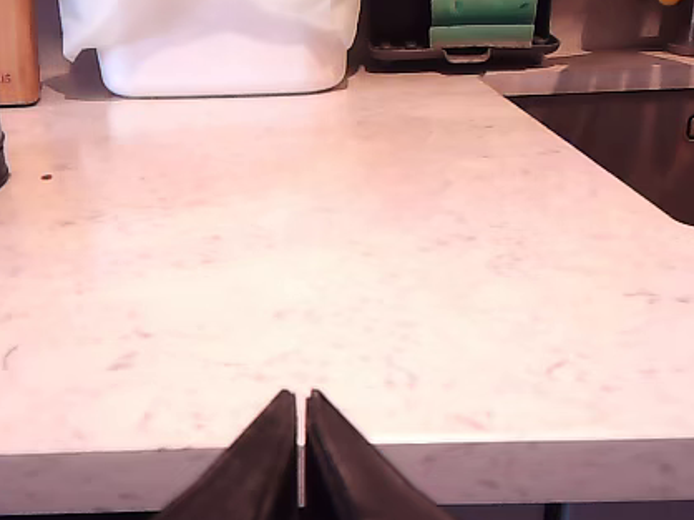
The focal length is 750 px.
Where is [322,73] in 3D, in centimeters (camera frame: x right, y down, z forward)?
(-1.9, -14.7, 59.4)

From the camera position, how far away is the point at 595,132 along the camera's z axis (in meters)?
0.562

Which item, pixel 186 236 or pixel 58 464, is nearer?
pixel 58 464

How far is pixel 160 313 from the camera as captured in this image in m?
0.251

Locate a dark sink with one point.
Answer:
(693,152)

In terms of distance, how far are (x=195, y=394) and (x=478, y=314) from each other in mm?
97

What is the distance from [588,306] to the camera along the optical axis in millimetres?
247

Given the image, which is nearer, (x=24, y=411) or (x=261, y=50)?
(x=24, y=411)

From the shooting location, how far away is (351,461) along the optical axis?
10.3 cm

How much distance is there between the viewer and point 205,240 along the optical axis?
311 millimetres

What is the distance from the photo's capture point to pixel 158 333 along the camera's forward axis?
0.237 m

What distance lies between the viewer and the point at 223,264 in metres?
0.288

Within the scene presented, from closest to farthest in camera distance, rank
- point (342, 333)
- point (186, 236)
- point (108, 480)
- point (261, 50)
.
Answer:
point (108, 480) → point (342, 333) → point (186, 236) → point (261, 50)

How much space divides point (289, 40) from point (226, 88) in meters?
0.064

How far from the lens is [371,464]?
0.102 m

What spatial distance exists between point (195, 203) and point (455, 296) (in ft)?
0.497

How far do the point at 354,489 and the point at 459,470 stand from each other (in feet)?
0.310

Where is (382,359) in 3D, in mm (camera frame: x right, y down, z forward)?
(10, 29, 221)
